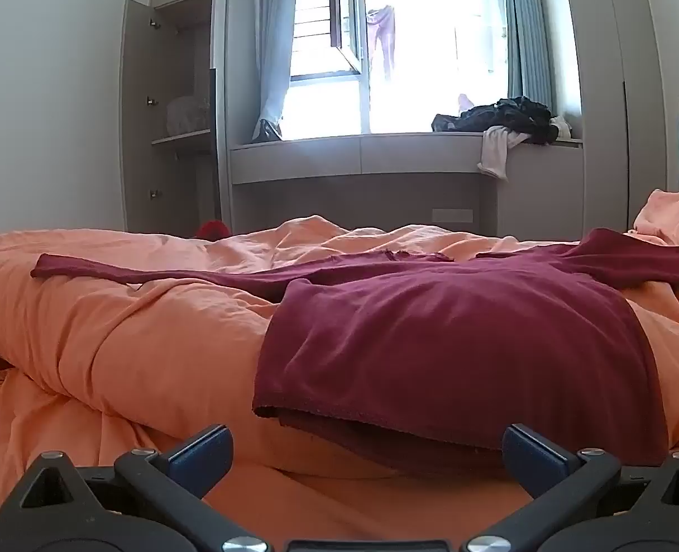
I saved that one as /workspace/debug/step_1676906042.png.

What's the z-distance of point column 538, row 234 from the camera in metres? 1.98 m
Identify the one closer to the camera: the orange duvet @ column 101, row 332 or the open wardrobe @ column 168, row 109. The orange duvet
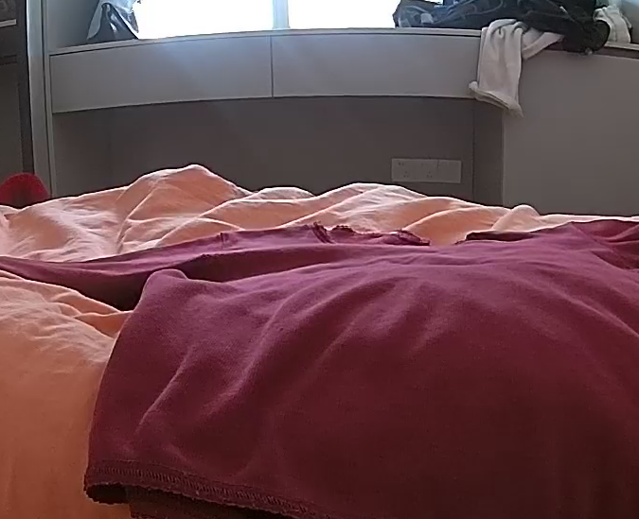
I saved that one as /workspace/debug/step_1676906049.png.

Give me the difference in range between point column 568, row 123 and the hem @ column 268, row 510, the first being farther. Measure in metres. 1.77 m
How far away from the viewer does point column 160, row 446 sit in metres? 0.28 m
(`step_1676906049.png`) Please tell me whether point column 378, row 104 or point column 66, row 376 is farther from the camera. Point column 378, row 104
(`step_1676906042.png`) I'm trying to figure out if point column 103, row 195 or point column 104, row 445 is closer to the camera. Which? Point column 104, row 445
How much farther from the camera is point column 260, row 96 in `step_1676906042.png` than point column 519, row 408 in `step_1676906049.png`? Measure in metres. 2.13 m
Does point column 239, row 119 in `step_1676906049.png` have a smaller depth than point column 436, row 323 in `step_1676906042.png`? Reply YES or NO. NO
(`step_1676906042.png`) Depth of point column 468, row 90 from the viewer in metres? 2.66 m
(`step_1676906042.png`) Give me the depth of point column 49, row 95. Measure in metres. 1.43 m
